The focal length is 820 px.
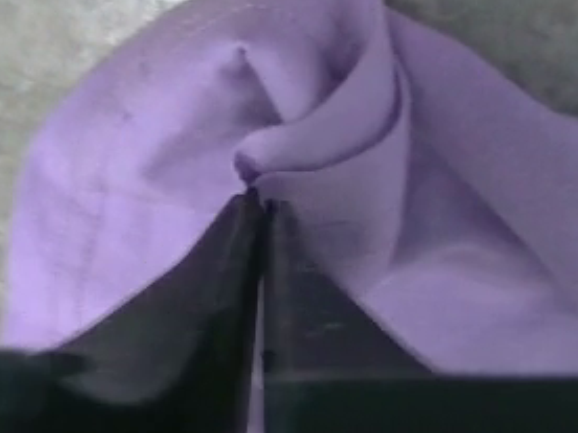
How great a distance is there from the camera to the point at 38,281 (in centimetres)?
19.6

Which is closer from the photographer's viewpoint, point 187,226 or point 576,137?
point 576,137

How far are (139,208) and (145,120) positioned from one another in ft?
0.071

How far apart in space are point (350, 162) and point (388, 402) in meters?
0.117

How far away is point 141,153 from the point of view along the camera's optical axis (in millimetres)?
164

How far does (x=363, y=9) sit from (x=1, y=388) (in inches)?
4.65

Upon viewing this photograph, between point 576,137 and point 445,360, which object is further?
point 445,360

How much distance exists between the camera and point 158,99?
15.7 cm

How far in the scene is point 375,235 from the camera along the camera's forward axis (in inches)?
6.29

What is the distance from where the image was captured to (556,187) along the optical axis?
15.1 centimetres

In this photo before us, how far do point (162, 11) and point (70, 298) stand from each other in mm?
74

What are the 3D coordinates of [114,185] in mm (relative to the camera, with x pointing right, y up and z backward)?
(-36, 7, -172)

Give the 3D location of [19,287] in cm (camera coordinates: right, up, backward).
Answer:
(-6.4, -1.7, -20.0)

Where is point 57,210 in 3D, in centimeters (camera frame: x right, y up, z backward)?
(-5.1, 0.2, -18.3)

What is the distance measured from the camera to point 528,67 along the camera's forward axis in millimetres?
147

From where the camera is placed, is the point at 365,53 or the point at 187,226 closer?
the point at 365,53

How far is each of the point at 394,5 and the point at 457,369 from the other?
0.082 meters

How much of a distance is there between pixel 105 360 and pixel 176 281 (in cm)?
2.5

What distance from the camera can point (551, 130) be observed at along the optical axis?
147 mm

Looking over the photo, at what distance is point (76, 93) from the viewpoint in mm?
170

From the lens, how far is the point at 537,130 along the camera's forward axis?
148 millimetres
